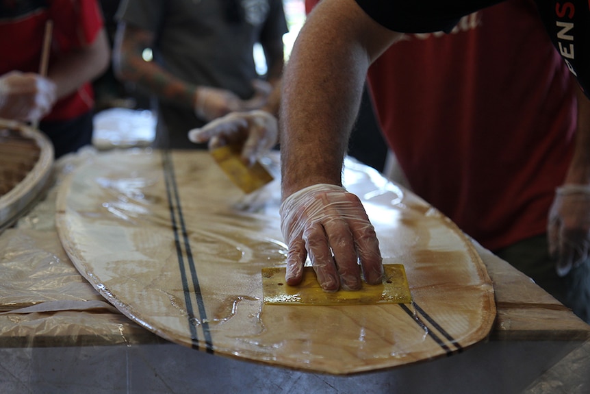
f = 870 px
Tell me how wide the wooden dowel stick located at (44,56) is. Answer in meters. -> 0.012 m
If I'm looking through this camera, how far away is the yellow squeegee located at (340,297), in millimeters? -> 868 mm
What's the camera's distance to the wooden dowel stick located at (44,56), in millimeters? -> 1423 mm
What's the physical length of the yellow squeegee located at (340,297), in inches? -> 5.9 in
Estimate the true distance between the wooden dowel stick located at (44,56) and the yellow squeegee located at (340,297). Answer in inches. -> 31.1 in
